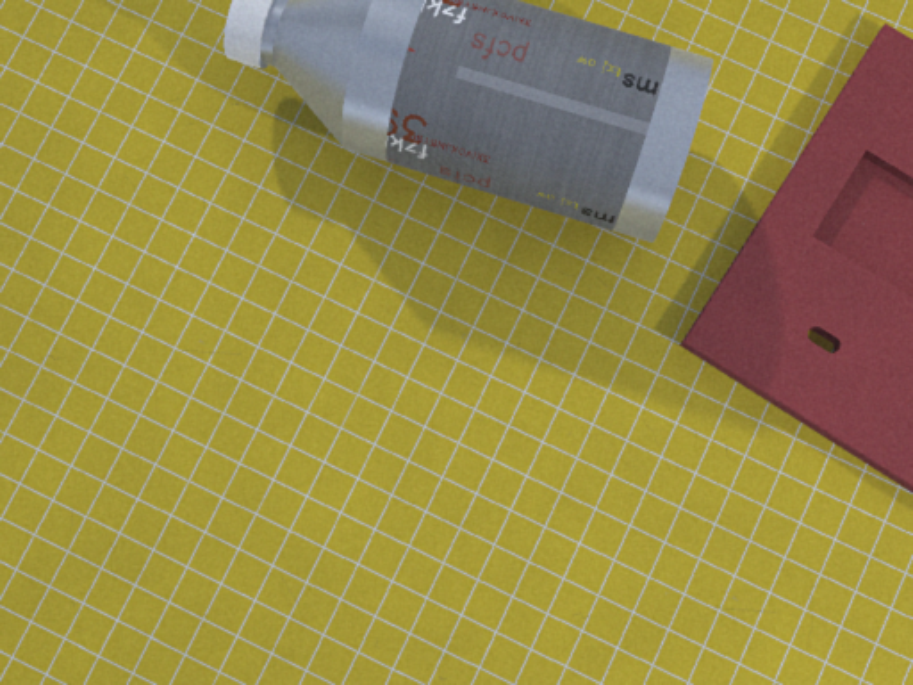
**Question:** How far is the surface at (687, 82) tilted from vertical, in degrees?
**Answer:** 69

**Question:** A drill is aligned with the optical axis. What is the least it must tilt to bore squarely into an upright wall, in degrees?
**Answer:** 80

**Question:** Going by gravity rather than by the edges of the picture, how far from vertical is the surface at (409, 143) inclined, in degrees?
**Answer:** 24

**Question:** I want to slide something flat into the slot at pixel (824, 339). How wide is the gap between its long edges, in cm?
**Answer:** 0.6

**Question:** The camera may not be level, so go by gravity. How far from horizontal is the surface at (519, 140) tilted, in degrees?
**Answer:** 41

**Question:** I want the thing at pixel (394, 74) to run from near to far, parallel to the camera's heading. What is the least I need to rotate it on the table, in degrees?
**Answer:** 72

